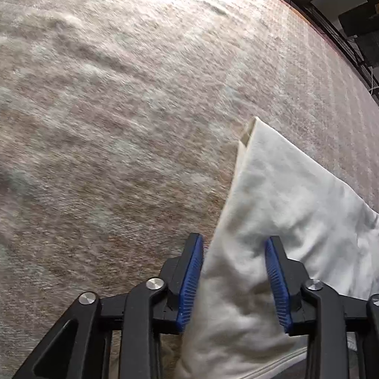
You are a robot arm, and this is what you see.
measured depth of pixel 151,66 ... 14.3 cm
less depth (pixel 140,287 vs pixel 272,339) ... pixel 140,287
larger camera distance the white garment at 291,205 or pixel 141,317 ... the white garment at 291,205
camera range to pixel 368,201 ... 23.4 cm
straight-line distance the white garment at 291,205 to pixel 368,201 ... 18.6 cm
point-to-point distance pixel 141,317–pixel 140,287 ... 1.6 cm
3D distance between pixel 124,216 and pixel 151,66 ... 10.2 cm
